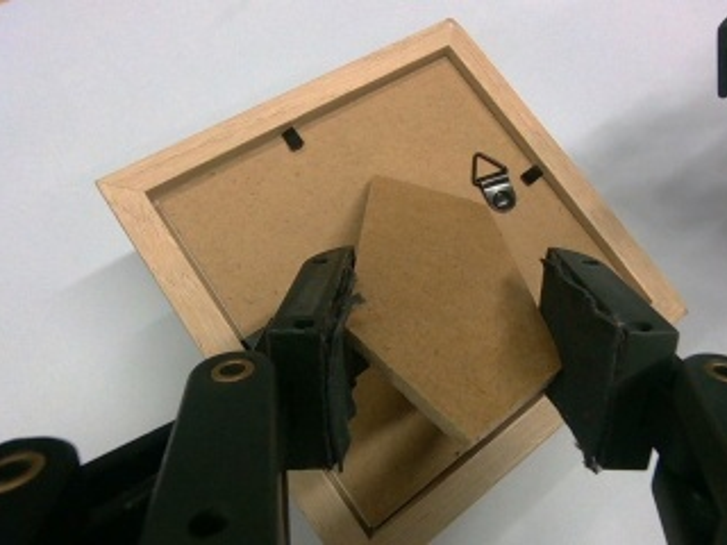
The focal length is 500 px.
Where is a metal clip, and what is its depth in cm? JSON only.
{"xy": [494, 182], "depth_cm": 14.6}
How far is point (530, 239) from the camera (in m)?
0.14
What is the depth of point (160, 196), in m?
0.12
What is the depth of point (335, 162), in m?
0.14
